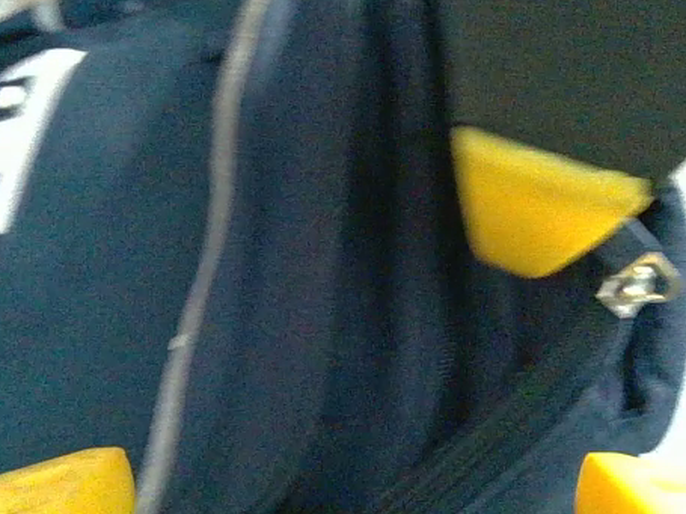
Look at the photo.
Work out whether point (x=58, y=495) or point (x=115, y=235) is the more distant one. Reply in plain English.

Point (x=115, y=235) sits farther back.

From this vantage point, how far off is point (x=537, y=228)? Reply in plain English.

Close to 11.9 cm.

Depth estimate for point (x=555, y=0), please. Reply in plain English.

I'd estimate 8.0 cm.

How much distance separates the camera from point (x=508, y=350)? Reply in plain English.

It's 16.1 cm away.

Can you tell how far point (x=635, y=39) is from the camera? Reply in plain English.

Roughly 8.0 cm from the viewpoint.

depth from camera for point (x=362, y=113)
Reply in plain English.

I'd estimate 21.5 cm.

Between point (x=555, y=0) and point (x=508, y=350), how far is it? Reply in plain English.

Close to 10.2 cm.

